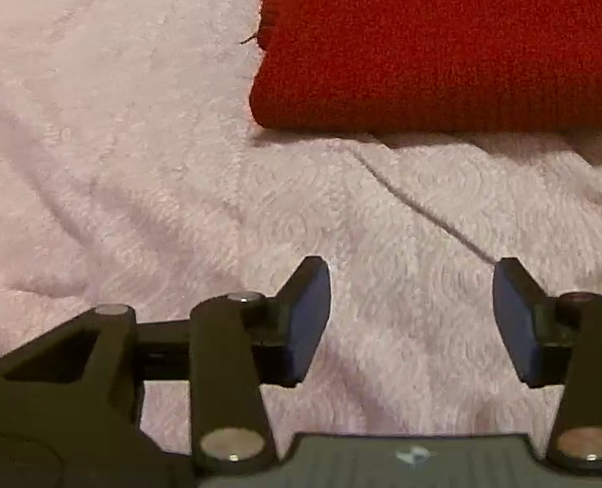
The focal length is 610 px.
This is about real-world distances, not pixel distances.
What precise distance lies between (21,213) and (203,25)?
163 millimetres

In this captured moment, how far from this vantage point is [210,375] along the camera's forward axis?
8.2 cm

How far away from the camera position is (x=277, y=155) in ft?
0.863

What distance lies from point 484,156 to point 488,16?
0.259 ft

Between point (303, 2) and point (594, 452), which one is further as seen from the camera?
point (303, 2)

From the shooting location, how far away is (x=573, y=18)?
26.1 cm

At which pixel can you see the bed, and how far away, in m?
(96, 109), 0.306 m

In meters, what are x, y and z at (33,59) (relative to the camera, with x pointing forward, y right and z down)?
(0.349, -0.177, -0.108)

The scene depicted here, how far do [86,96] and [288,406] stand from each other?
0.699ft

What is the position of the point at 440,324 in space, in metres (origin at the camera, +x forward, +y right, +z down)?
(0.201, 0.047, 0.028)

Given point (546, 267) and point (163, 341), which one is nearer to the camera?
point (163, 341)

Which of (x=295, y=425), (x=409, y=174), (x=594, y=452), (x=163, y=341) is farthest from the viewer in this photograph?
(x=409, y=174)

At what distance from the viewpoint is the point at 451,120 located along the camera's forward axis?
0.825 ft

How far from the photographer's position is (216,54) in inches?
12.80

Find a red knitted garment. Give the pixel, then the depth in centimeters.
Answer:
[578, 28], 25.5 centimeters

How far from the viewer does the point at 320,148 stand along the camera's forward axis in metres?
0.261

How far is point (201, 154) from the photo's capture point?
27.0 cm

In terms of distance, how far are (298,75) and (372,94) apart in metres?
0.036

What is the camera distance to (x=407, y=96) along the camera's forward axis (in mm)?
251
